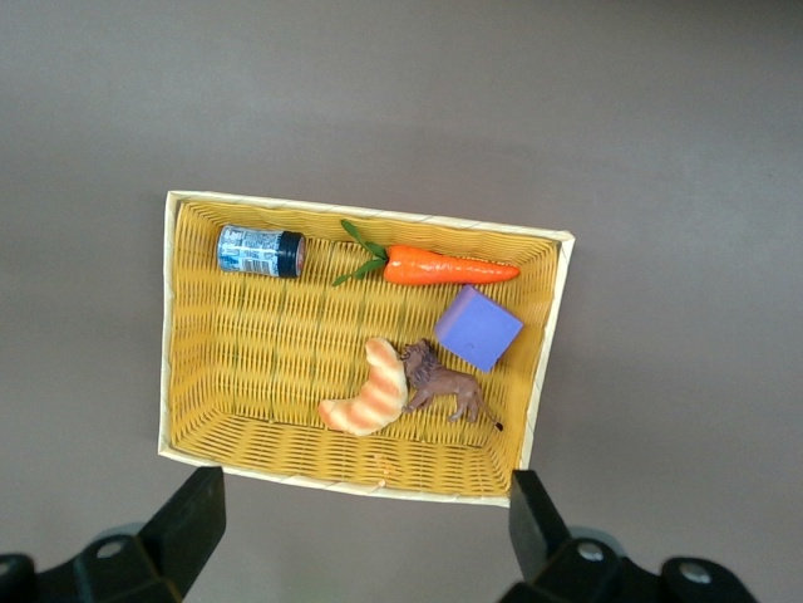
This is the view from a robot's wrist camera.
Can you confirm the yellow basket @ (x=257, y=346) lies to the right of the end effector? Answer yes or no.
no
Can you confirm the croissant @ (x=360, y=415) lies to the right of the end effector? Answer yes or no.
no
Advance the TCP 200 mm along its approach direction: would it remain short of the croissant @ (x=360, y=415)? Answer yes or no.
yes
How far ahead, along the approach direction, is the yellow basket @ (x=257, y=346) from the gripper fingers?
38.3 cm
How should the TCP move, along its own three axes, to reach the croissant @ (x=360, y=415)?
left 3.3 cm / down 10.2 cm / forward 35.0 cm
